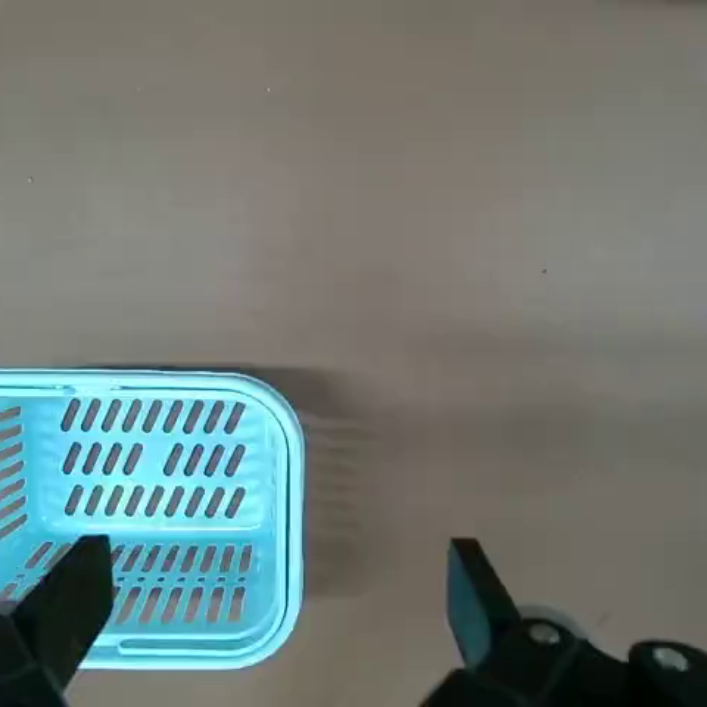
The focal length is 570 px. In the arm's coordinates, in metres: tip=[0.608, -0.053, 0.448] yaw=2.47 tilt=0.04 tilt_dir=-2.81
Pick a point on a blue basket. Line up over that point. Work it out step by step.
Blue basket: at (283, 516)
Going straight down, the gripper lands at: (303, 371)
Gap right in the image ≈ -0.013 m
Gap up in the image ≈ -0.092 m
Image right, in the arm's axes = (cos(yaw), sin(yaw)) = (cos(2.47), sin(2.47)) = (-0.783, 0.622)
Image up, in the arm's axes = (-sin(yaw), cos(yaw)) = (-0.622, -0.783)
Move = gap right × image right + gap up × image up = -0.013 × (-0.783, 0.622) + (-0.092) × (-0.622, -0.783) = (0.067, 0.064) m
Goal = tip + move = (0.608, -0.053) + (0.067, 0.064) = (0.675, 0.011) m
Length of the move = √(0.067² + 0.064²) = 0.093 m
Already lined up (within 0.02 m)? 0.093 ≥ 0.02, so no
